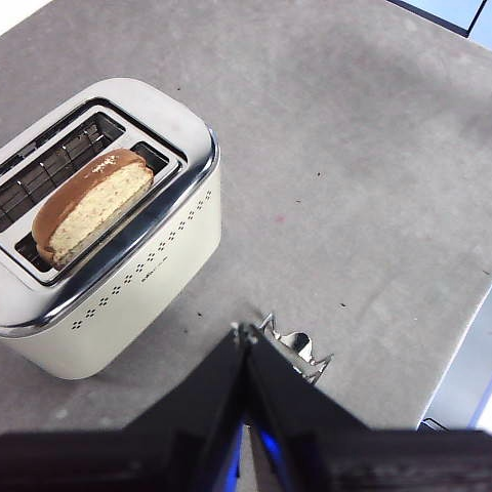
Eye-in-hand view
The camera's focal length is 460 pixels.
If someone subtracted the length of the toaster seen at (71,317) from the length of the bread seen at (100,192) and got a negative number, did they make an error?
no
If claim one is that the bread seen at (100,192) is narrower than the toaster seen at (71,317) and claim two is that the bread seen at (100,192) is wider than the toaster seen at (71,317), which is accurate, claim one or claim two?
claim one
